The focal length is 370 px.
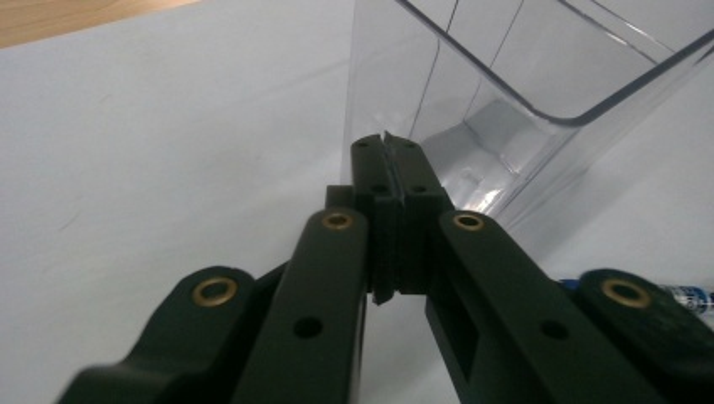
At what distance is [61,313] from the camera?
132mm

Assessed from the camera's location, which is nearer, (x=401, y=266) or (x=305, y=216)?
(x=401, y=266)

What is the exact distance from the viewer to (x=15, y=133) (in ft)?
0.55

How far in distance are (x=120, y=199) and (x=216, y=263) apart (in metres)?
0.05

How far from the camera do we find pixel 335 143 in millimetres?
182

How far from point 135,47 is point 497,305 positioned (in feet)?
0.76

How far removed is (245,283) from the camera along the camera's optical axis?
0.214ft

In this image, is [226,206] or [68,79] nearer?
[226,206]

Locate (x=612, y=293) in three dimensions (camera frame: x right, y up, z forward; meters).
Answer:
(0.044, -0.016, 0.062)

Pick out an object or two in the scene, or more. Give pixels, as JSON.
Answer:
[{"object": "blue pen", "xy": [686, 295]}, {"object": "clear three-compartment organizer box", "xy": [539, 93]}]

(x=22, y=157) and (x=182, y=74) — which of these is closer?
(x=22, y=157)

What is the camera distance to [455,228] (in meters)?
0.08

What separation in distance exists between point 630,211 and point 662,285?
38mm

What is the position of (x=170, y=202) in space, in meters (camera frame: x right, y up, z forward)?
(-0.081, 0.000, 0.158)

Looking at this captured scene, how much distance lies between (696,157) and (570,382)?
0.23 m

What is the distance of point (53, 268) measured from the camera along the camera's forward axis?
13.9 cm

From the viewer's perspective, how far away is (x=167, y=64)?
20.0 centimetres

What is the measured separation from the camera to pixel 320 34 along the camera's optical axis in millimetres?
224
